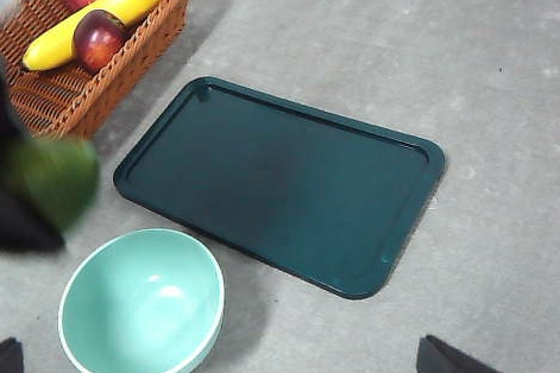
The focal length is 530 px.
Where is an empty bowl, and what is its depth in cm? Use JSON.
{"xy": [142, 307], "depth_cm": 42.6}
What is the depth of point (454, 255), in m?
0.406
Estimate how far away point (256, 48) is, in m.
0.577
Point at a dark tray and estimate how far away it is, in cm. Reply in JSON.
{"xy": [282, 183], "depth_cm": 47.0}
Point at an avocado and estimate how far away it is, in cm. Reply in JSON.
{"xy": [54, 179], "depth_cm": 29.5}
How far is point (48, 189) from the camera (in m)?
0.293
